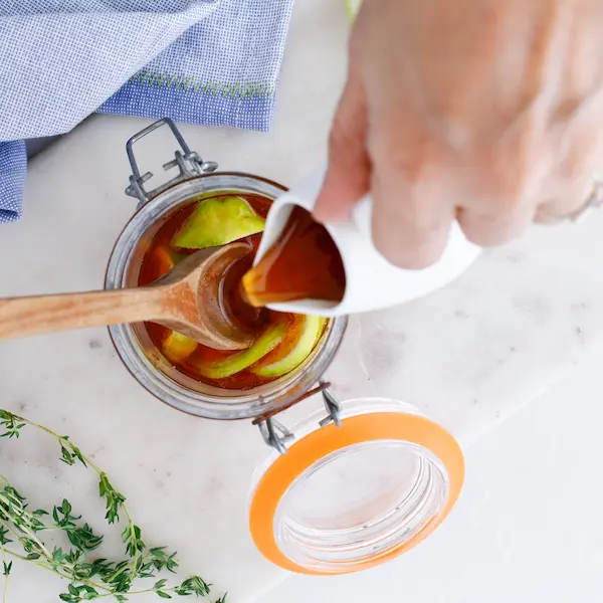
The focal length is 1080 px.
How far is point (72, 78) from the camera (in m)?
0.462
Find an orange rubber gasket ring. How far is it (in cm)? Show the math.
Position in the image: (332, 444)
Edge pixels: (249, 519), (450, 436)
Size in pixels = √((450 - 249)² + (519 - 436)²) = 217 px
True size ≈ 8.9 cm
Depth = focal length · true size / size in pixels = 1080 · 8.9 / 217 = 44.3 cm
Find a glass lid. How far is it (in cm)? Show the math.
Position in the image: (355, 488)
Edge pixels: (254, 539), (455, 442)
Size in pixels = √((455 - 254)² + (539 - 442)²) = 223 px
True size ≈ 9.9 cm
Depth = focal length · true size / size in pixels = 1080 · 9.9 / 223 = 47.9 cm
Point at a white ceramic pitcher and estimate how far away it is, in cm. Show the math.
Position in the image: (364, 259)
Edge pixels: (265, 229), (452, 279)
Size in pixels = √((452 - 265)² + (279 - 229)²) = 194 px
True size ≈ 6.1 cm
Depth = focal length · true size / size in pixels = 1080 · 6.1 / 194 = 34.0 cm
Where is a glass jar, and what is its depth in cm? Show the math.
Position in the image: (331, 448)
Edge pixels: (130, 143), (399, 553)
Size in pixels = √((399 - 130)² + (553 - 143)²) = 490 px
True size ≈ 20.5 cm
Depth = focal length · true size / size in pixels = 1080 · 20.5 / 490 = 45.2 cm
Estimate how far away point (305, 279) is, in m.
0.375
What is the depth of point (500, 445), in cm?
53.1
